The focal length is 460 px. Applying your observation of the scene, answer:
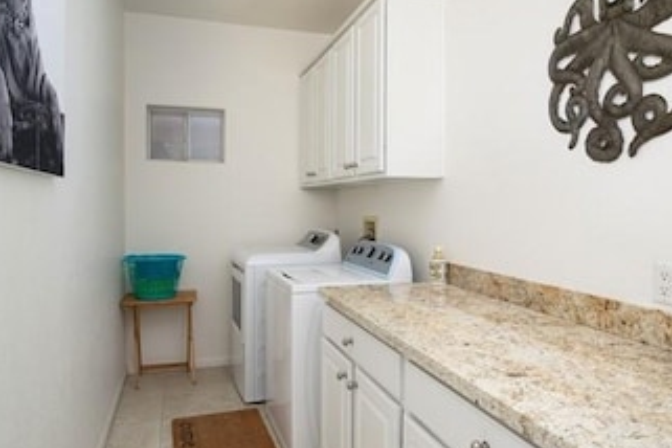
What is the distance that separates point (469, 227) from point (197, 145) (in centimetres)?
231

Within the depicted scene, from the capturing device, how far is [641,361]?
1136 millimetres

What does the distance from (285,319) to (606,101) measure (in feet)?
5.40

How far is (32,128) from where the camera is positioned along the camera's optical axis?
3.97ft

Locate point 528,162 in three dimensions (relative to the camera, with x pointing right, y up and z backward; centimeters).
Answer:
(71, 23, -169)

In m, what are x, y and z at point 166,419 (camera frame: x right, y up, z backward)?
(-0.97, -1.11, -2.71)

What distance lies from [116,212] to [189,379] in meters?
1.28

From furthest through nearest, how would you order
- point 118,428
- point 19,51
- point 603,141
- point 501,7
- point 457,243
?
point 118,428 > point 457,243 > point 501,7 > point 603,141 > point 19,51

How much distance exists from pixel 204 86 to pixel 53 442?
260 cm

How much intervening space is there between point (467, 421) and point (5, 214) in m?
1.19

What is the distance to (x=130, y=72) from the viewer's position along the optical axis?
3297 millimetres

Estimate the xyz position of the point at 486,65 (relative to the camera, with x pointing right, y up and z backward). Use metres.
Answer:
(0.63, 0.67, -1.89)

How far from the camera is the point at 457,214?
2.12m

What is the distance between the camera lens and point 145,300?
10.0 feet

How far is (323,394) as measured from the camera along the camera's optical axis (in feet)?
6.63

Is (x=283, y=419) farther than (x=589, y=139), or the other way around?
(x=283, y=419)

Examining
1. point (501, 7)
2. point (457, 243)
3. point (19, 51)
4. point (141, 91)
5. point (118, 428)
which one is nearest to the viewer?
point (19, 51)

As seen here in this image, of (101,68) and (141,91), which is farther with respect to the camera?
(141,91)

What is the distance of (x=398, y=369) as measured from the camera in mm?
1372

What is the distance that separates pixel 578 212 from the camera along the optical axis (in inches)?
58.4

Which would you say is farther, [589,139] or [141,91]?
[141,91]

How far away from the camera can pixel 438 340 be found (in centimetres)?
130

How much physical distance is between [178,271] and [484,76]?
7.57 ft
